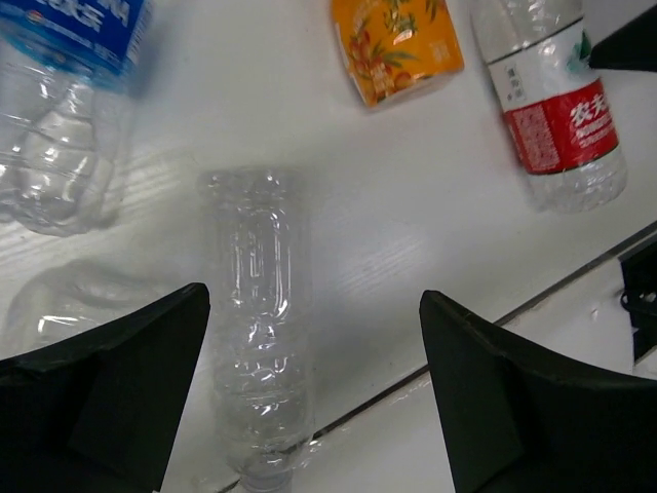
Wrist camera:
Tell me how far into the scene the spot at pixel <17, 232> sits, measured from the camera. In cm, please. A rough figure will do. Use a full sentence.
In camera coordinates, the spot at pixel <17, 232> has a depth of 22 centimetres.
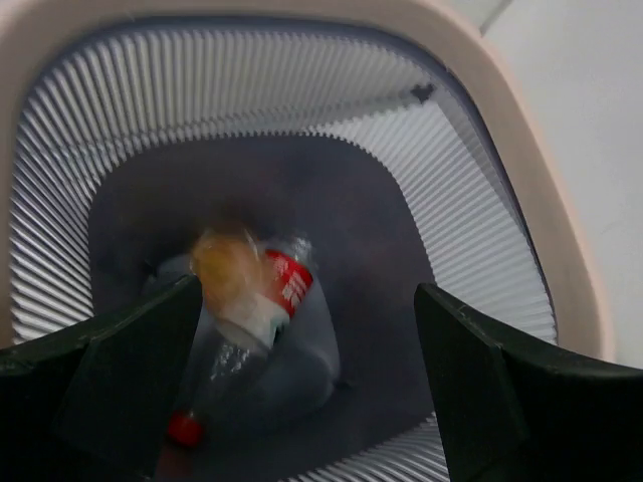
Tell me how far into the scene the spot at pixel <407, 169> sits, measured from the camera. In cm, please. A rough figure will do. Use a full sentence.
In camera coordinates, the spot at pixel <407, 169> has a depth of 61 centimetres.
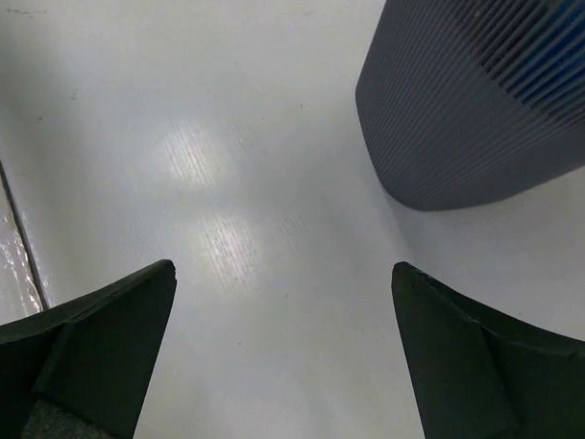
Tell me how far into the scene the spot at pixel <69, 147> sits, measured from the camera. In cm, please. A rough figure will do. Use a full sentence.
In camera coordinates, the spot at pixel <69, 147> has a depth of 38 centimetres.
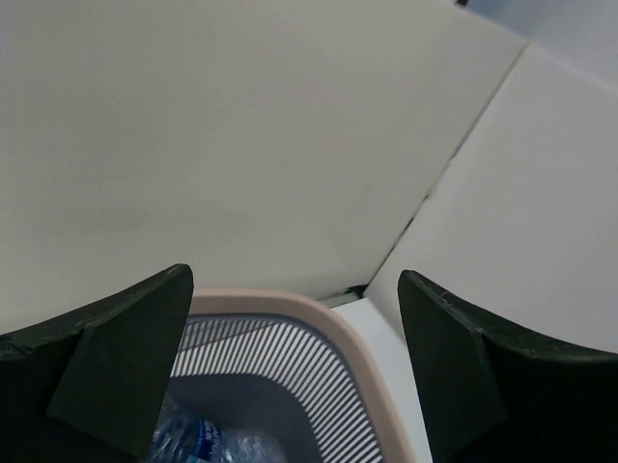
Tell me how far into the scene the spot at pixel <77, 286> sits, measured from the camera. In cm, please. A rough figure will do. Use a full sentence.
In camera coordinates, the spot at pixel <77, 286> has a depth of 46 centimetres.
